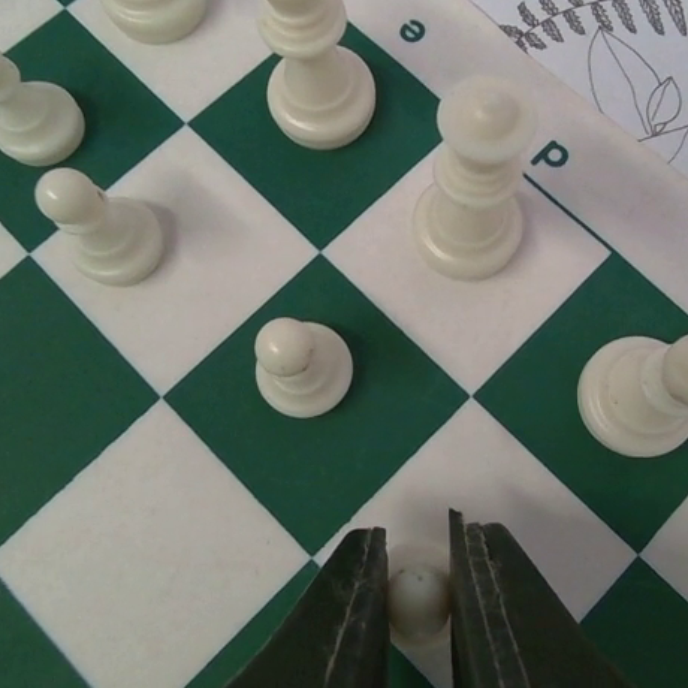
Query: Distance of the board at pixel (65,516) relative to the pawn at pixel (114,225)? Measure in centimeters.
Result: 4.8 centimeters
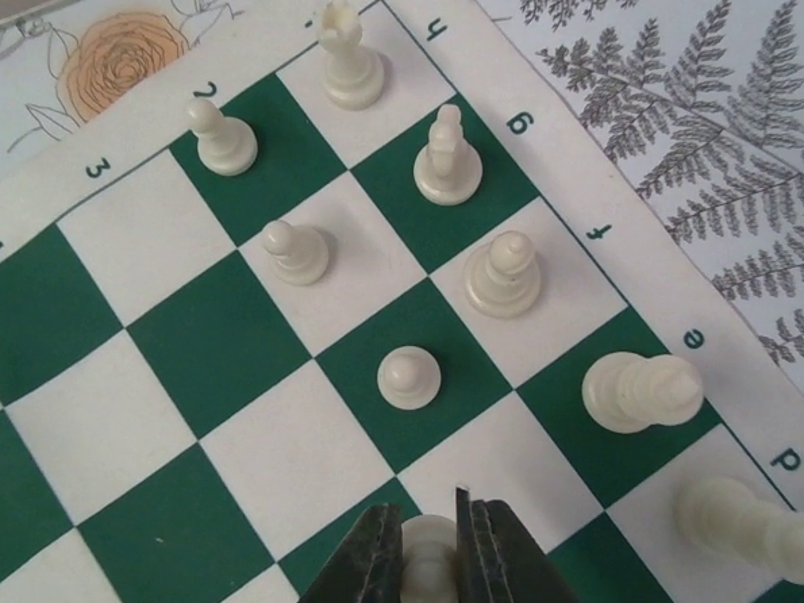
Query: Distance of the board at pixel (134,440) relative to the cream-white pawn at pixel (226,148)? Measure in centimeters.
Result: 8.0 centimeters
